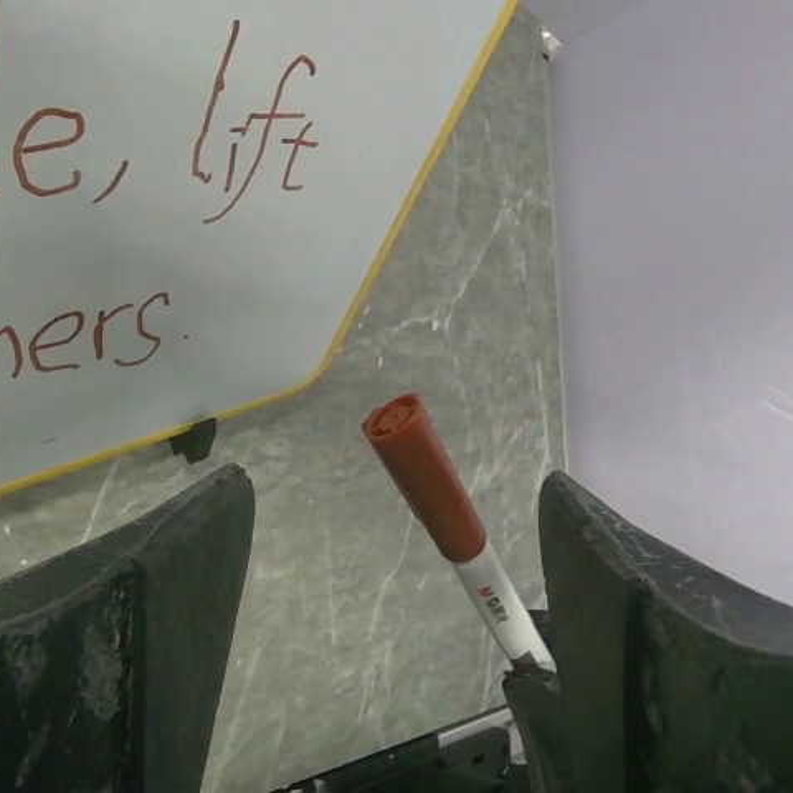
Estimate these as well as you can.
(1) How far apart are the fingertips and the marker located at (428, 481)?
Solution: approx 1.7 cm
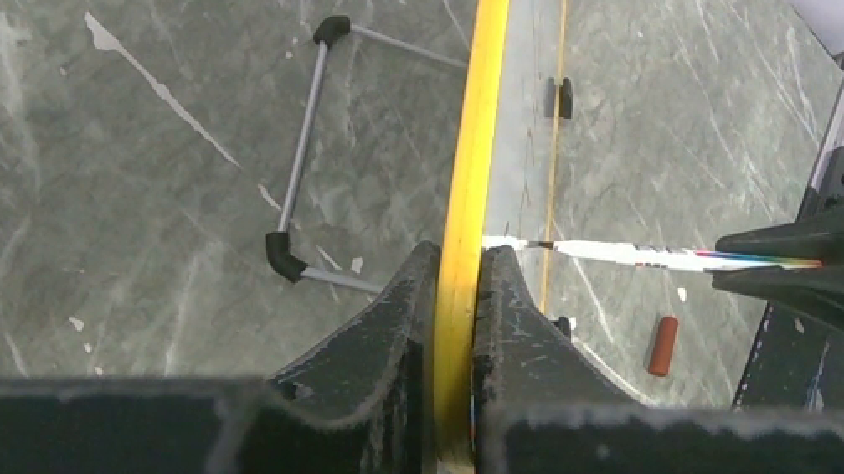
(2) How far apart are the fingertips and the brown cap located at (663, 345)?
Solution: approx 35.0 cm
